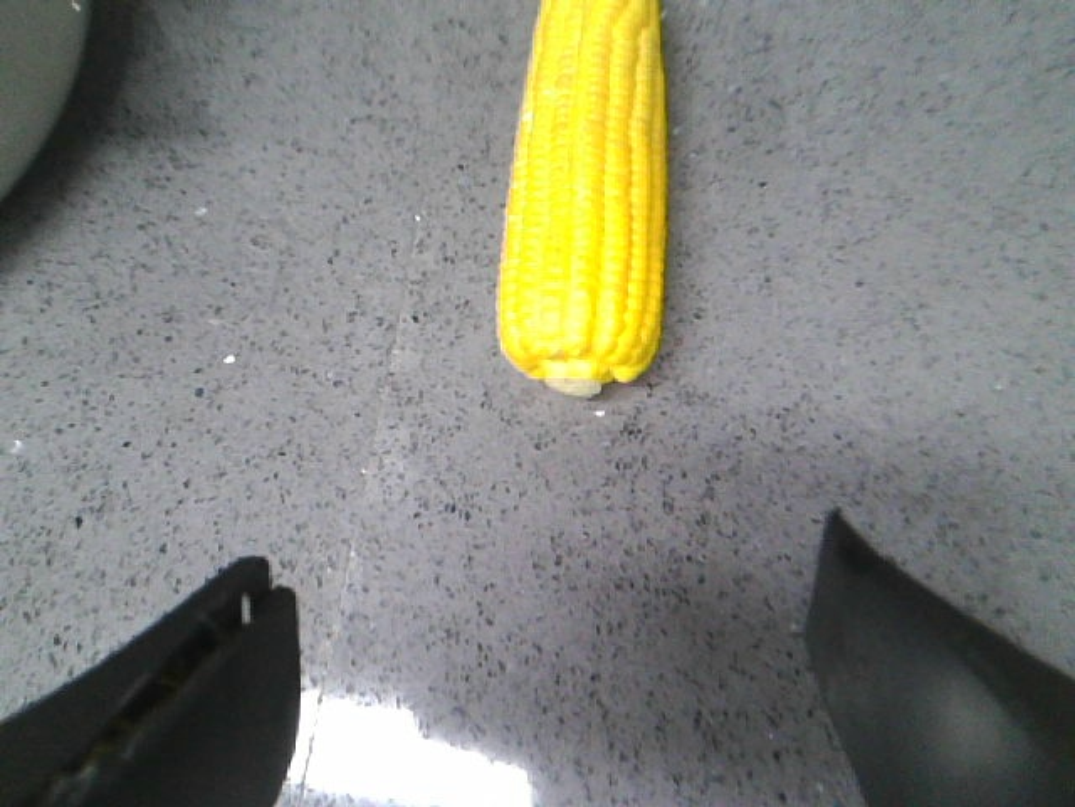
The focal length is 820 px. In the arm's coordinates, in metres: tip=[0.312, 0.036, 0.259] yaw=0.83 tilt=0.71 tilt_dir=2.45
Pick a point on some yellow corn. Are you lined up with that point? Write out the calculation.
Yellow corn: at (583, 234)
Where the gripper would land if lowered vertically: (575, 650)
Offset right in the image ≈ 0.008 m
Offset up in the image ≈ 0.114 m
Image right, in the arm's axes = (cos(yaw), sin(yaw)) = (cos(0.83), sin(0.83)) = (0.675, 0.738)
Image up, in the arm's axes = (-sin(yaw), cos(yaw)) = (-0.738, 0.675)
Move = offset right × image right + offset up × image up = 0.008 × (0.675, 0.738) + 0.114 × (-0.738, 0.675) = (-0.079, 0.083) m
New position = tip + move = (0.312, 0.036) + (-0.079, 0.083) = (0.233, 0.119) m
Length of the move = √((-0.079)² + 0.083²) = 0.115 m
Lined up (within 0.02 m)? 0.115 ≥ 0.02, so no
